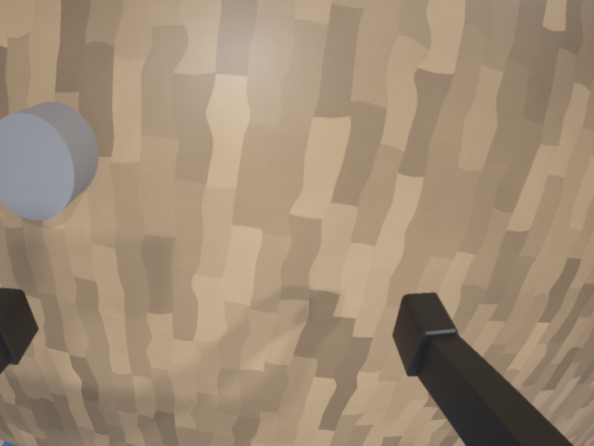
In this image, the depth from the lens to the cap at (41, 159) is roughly 9.6 centimetres.
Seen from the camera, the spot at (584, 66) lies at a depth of 10.9 centimetres.
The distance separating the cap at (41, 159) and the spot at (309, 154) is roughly 8.2 centimetres.
